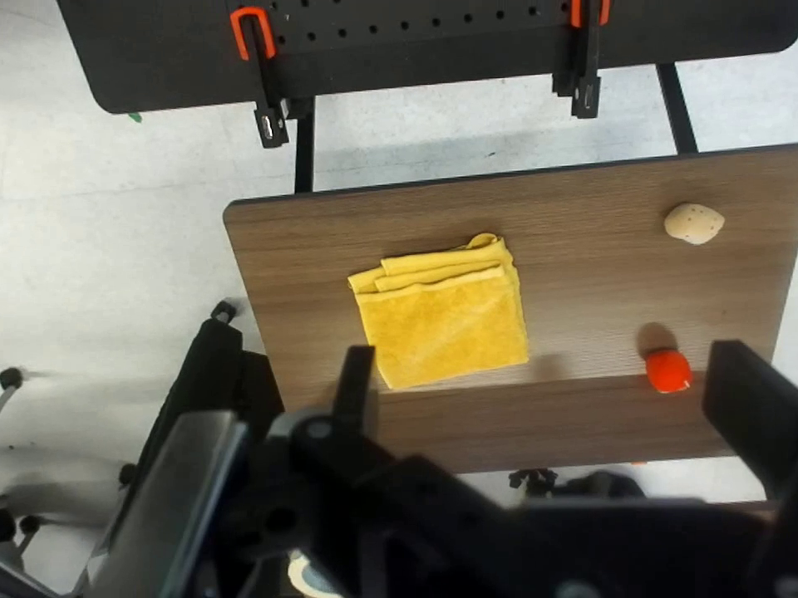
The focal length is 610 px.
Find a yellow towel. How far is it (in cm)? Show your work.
Position in the image: (446, 325)
Endpoints: (364, 333), (520, 294)
Size in pixels = √((520 - 364)² + (333 - 294)²) = 161 px
Actual size ≈ 18.9 cm
Depth = focal length × actual size / size in pixels = 610 × 18.9 / 161 = 71.6 cm
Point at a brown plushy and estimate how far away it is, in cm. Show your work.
Position in the image: (693, 223)
Endpoints: (667, 214), (719, 232)
Size in pixels = √((719 - 667)² + (232 - 214)²) = 55 px
Actual size ≈ 5.4 cm
Depth = focal length × actual size / size in pixels = 610 × 5.4 / 55 = 59.9 cm
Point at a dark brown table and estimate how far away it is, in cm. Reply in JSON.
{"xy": [599, 291], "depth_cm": 70.8}
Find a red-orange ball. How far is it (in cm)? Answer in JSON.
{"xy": [667, 370], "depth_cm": 73.7}
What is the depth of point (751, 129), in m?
1.261
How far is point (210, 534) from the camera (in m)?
0.088
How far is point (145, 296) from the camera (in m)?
1.542
